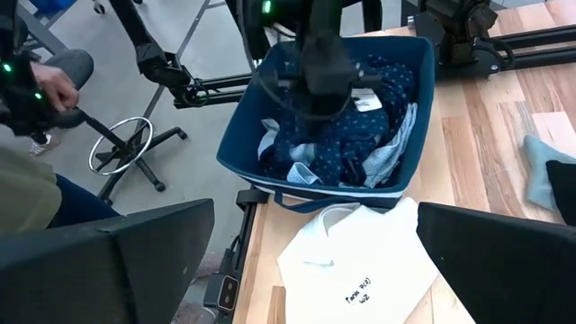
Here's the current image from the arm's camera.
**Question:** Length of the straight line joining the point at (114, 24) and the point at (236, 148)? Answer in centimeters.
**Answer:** 396.3

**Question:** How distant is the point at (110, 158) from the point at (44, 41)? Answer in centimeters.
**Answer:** 166.5

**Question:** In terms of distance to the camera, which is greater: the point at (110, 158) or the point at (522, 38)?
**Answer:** point at (110, 158)

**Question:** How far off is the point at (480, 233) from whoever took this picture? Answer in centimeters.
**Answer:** 7.8

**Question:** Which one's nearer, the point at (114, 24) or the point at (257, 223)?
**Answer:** point at (257, 223)

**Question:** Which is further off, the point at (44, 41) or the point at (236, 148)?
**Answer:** point at (44, 41)

